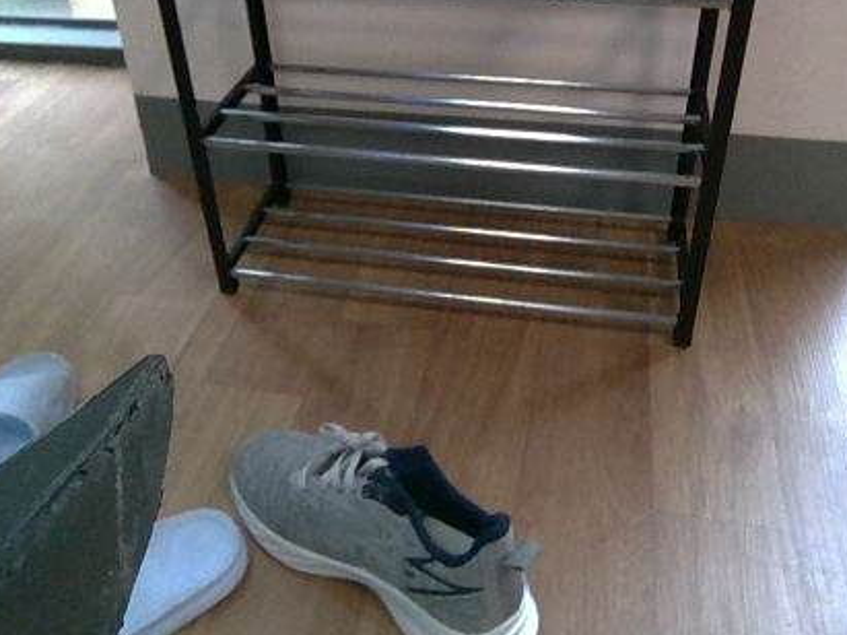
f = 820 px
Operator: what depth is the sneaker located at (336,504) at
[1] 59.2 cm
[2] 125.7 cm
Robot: [1]
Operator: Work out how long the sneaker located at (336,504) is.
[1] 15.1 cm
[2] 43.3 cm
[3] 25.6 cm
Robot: [3]
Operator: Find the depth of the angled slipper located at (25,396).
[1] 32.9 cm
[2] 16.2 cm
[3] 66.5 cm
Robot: [3]
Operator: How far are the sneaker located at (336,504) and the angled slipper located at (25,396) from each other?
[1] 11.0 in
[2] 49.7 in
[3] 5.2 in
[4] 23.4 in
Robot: [1]
